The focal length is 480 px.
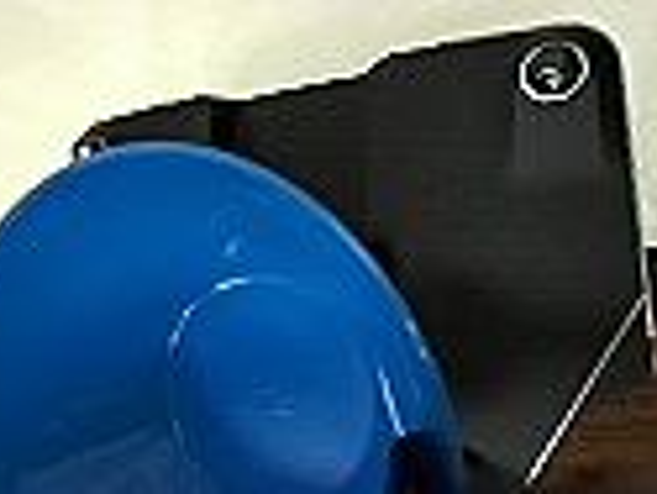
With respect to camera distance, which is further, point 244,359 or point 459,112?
point 459,112

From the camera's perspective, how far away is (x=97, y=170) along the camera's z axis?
0.147 m

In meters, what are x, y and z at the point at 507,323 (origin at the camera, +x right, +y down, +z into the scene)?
(0.148, 0.063, 0.385)

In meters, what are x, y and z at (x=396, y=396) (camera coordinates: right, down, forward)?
(0.021, 0.045, 0.142)

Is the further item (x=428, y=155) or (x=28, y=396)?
(x=428, y=155)

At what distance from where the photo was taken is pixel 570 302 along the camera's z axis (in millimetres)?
368

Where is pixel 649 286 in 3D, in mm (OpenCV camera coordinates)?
(245, 30, 350)

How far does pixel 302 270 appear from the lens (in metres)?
0.160

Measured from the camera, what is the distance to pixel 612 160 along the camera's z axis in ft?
1.235

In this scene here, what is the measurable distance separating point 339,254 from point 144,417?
11.4cm

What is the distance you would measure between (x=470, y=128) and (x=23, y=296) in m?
0.372

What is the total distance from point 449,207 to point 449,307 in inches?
3.54

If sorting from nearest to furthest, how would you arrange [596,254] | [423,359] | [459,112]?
[423,359]
[596,254]
[459,112]

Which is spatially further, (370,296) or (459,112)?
(459,112)

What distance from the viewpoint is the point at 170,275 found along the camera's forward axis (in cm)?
18.4

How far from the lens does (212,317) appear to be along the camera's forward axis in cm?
18.7

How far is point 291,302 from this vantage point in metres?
0.171

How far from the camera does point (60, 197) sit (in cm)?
15.4

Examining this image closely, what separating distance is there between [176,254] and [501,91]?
356 mm

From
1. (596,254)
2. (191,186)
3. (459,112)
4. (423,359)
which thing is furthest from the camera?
(459,112)

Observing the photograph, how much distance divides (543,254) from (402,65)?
228mm

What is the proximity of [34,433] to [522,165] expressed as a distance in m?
0.383

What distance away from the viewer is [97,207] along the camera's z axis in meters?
0.160
